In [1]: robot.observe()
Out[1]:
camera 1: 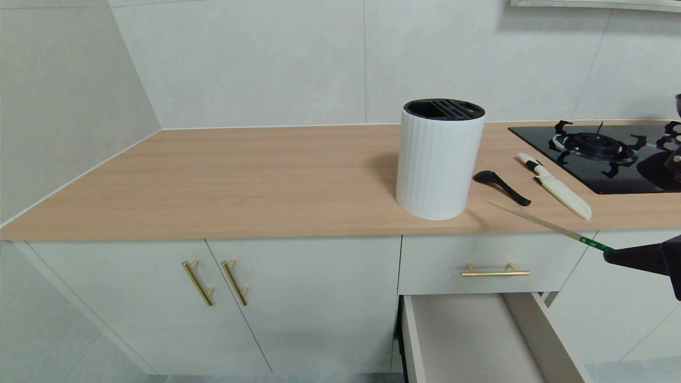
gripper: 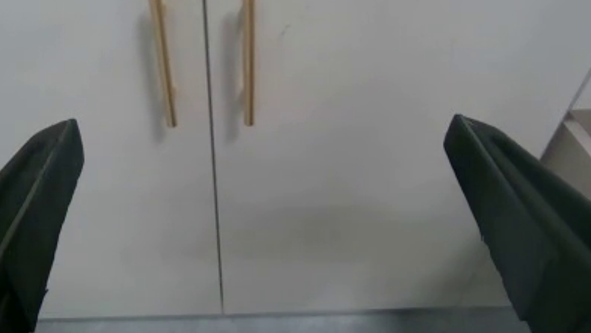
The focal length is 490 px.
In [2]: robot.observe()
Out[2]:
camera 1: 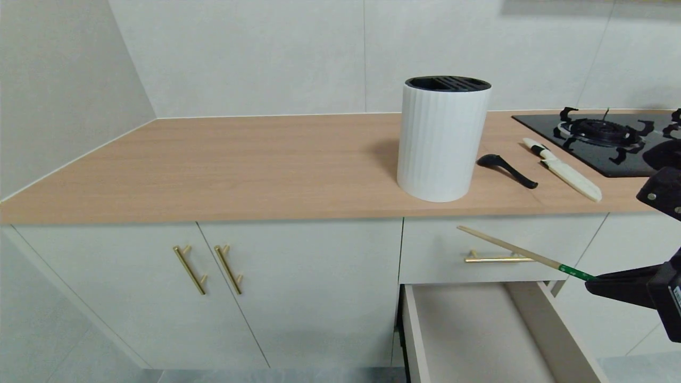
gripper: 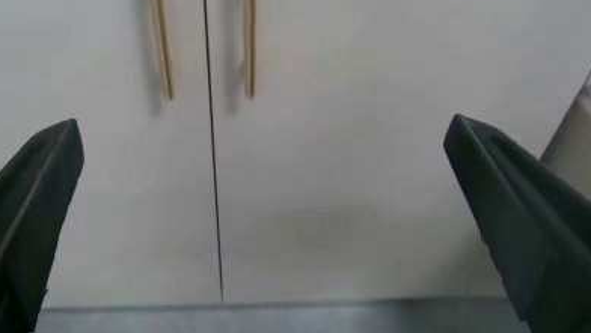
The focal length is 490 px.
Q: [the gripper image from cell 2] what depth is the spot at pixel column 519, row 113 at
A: 62.2 cm
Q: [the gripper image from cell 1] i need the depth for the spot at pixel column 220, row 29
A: 48.4 cm
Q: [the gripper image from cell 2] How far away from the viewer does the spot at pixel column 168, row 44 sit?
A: 48.7 cm
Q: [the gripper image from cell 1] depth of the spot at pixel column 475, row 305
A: 94.9 cm
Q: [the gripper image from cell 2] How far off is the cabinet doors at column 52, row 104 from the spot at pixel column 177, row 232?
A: 27.2 cm
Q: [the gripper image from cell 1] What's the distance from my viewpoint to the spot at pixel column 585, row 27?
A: 53.9 cm
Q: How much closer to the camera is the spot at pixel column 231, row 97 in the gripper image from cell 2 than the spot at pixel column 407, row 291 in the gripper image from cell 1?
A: 35.1 cm
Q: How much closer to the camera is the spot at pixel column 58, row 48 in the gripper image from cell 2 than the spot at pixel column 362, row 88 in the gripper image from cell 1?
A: 8.5 cm
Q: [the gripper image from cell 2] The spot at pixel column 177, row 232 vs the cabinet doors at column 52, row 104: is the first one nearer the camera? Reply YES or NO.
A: NO
